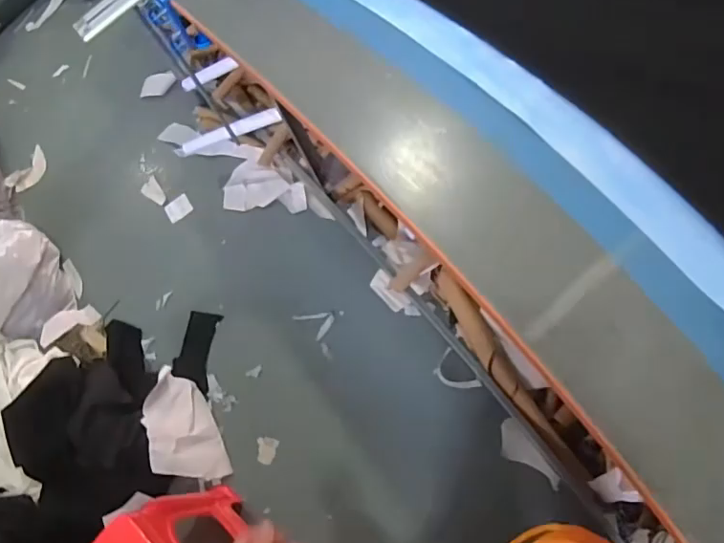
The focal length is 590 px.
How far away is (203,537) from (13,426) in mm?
686

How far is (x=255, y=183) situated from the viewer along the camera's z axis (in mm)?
1718

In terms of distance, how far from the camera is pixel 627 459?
1.751 feet

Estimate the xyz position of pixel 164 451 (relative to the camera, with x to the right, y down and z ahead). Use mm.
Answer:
(-489, 432, 1345)

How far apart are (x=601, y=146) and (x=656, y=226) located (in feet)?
0.400

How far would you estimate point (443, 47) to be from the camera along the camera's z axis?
76.8cm

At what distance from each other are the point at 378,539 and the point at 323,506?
0.155 m

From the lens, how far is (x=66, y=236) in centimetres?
189.1

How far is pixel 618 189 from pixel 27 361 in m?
1.516

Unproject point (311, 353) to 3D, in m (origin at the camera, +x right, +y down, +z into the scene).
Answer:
(-0.128, 0.206, 1.474)

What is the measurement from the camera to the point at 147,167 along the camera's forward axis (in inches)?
73.41

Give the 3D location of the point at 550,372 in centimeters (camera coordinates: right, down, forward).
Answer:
(19.7, 10.1, 58.6)

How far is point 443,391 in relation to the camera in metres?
1.357

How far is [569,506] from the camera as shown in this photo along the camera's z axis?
4.002 ft

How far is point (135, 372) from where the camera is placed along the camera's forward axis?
144.1 centimetres

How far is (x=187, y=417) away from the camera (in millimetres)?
1419
